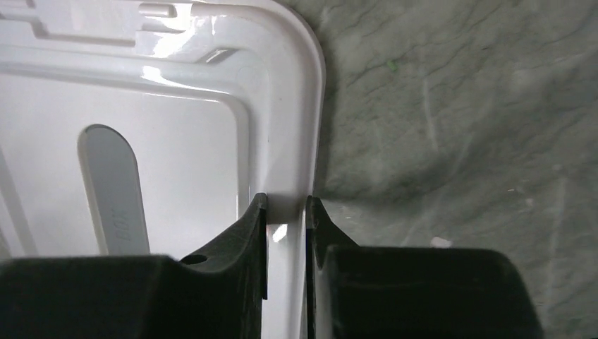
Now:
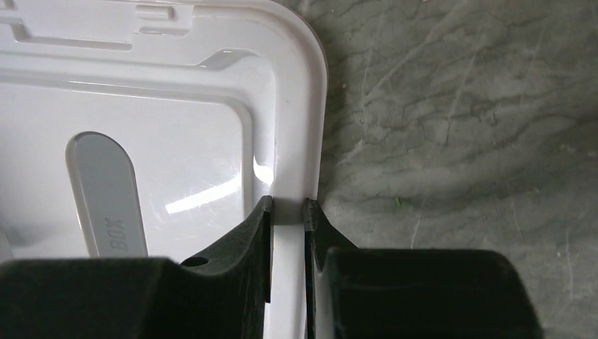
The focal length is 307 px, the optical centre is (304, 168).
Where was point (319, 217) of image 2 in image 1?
on the gripper
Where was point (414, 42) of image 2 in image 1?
out of view
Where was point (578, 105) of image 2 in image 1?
out of view
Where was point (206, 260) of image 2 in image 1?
on the gripper
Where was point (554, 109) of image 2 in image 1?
out of view
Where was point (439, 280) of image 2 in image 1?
on the gripper
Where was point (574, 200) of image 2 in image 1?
out of view
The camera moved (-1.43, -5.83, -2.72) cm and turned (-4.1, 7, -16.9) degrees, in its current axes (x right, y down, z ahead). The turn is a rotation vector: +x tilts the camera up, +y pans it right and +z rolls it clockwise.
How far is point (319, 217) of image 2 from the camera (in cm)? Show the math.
Match in image 1: it moves with the camera, so can't triangulate
Depth ~ 11.6 cm
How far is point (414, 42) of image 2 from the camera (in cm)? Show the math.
Match in image 1: out of view, so can't triangulate
Depth ~ 13.0 cm
